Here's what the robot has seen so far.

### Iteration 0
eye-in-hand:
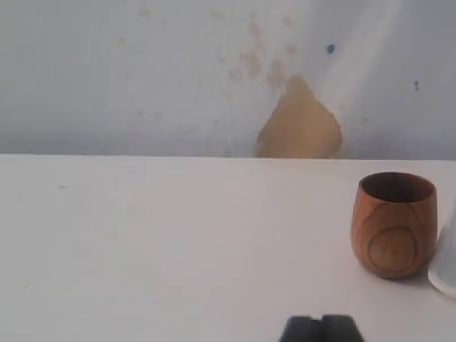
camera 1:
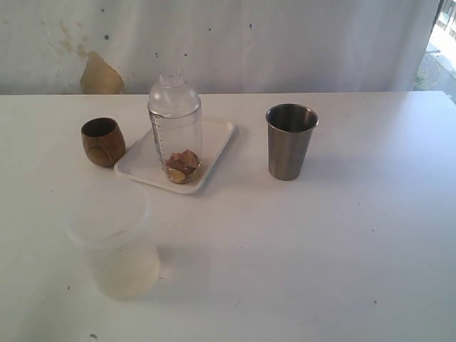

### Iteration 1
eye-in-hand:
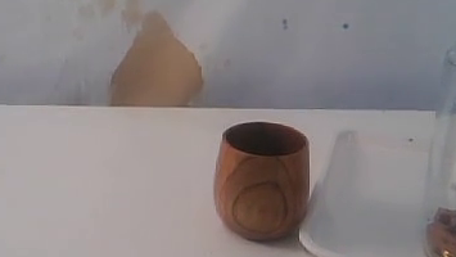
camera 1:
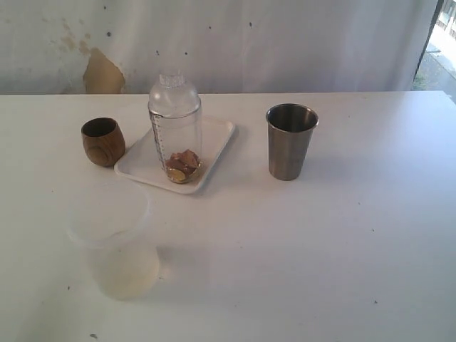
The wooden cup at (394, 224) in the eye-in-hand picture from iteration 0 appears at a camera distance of 39.9 centimetres.
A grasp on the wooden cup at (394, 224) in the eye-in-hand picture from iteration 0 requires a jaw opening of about 6.2 centimetres.
